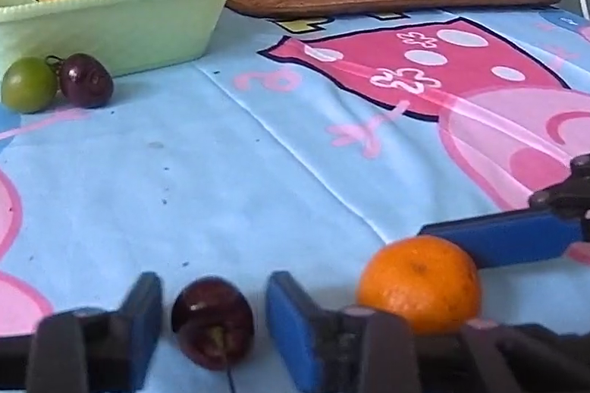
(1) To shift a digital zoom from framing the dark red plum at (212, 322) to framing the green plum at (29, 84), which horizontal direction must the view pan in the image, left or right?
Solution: Left
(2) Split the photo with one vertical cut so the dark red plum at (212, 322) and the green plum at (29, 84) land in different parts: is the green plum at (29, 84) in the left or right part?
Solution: Left
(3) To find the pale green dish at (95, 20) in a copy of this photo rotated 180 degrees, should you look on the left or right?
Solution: Right
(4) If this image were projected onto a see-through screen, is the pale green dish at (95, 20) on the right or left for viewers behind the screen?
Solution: Right
